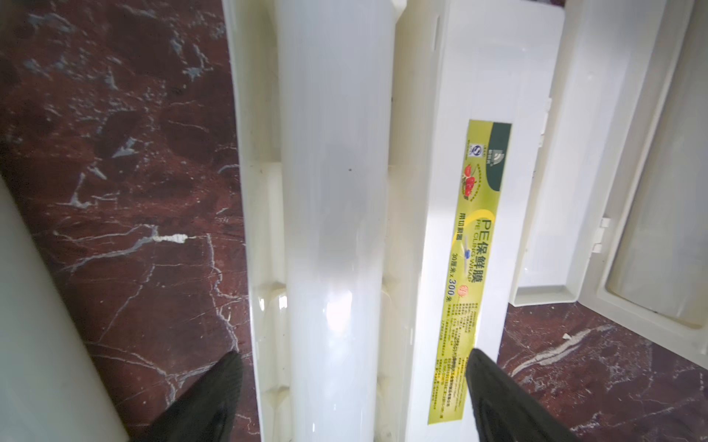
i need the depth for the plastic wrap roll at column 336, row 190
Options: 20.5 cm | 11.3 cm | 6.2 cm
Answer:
11.3 cm
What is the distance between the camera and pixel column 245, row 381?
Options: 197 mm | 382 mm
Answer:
197 mm
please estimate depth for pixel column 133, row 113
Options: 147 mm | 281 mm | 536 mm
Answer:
147 mm
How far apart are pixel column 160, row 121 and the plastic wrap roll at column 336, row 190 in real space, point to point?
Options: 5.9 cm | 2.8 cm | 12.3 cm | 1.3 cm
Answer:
12.3 cm
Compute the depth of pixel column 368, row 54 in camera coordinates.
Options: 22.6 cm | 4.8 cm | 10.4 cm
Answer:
10.4 cm
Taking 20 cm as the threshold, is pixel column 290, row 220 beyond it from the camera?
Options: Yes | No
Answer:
No
